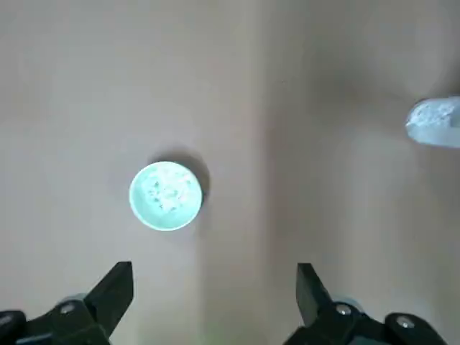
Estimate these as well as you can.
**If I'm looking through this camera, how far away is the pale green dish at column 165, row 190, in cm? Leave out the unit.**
57.1

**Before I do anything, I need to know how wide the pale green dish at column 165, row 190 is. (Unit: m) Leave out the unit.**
0.141

